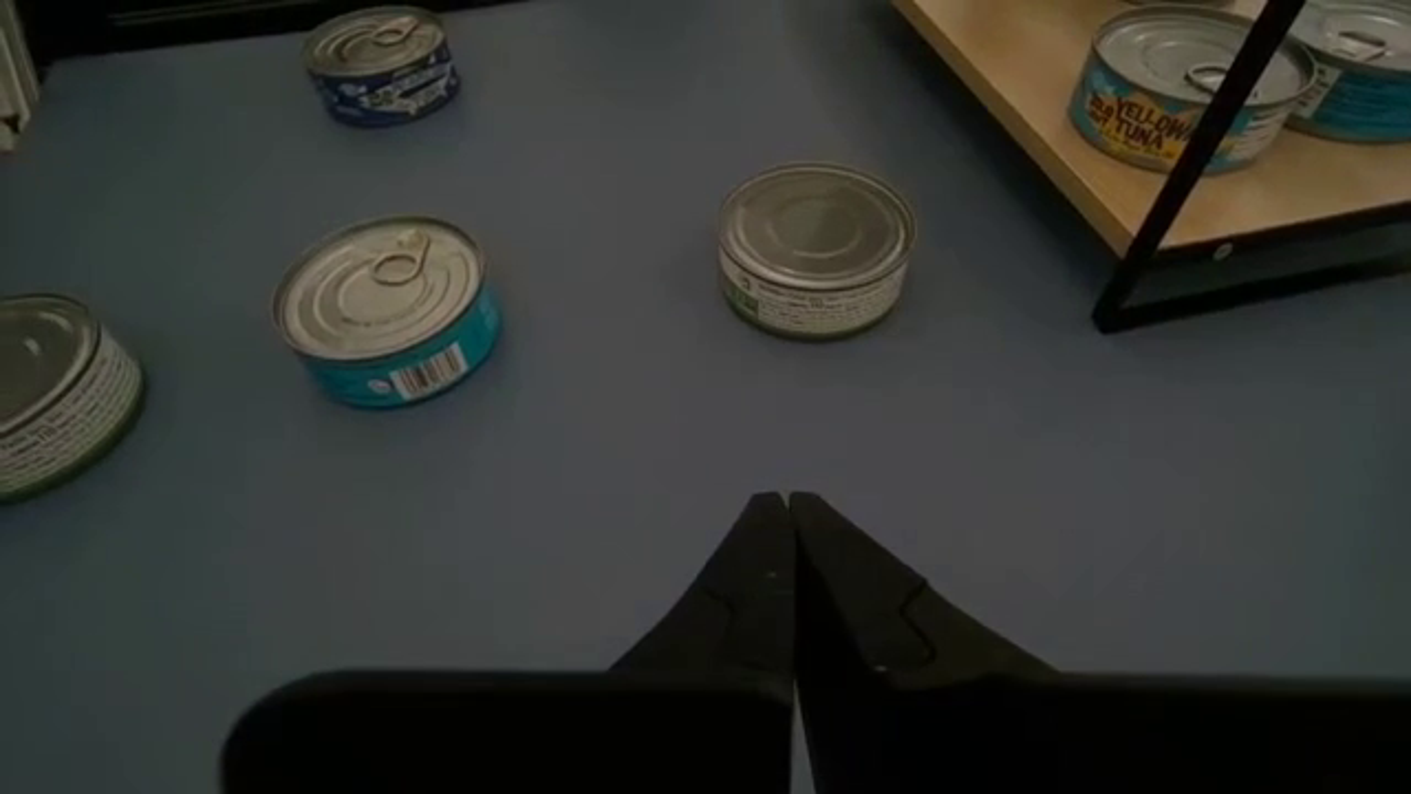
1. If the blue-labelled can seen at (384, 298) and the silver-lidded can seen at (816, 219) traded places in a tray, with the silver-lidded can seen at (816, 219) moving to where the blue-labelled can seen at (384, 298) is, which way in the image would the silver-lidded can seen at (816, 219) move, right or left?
left
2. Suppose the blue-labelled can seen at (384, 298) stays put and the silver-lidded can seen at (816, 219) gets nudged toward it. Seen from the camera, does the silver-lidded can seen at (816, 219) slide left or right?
left
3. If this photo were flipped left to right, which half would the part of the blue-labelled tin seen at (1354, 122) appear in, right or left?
left
